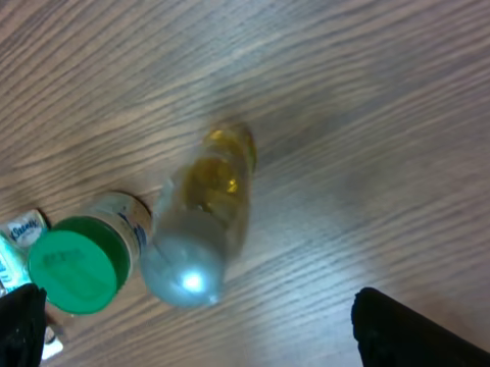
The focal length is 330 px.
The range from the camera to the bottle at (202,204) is 5.3 in.
